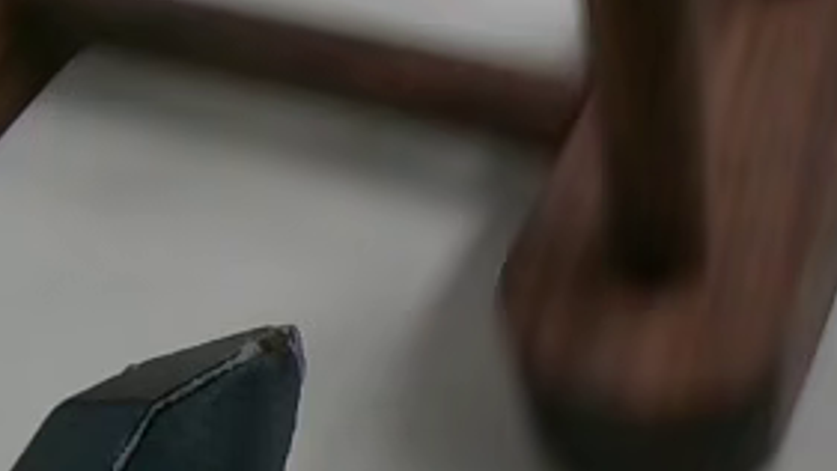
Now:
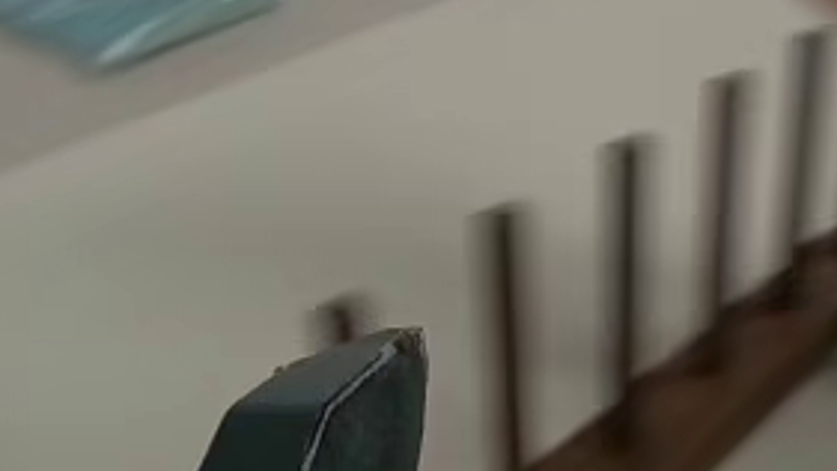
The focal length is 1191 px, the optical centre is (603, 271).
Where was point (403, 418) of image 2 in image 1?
on the gripper
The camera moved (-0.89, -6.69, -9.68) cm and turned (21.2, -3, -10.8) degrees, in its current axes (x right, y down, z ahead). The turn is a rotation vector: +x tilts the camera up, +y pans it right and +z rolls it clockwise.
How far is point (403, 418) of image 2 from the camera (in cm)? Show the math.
Same point in image 1: it moves with the camera, so can't triangulate
Estimated depth ≈ 9.8 cm
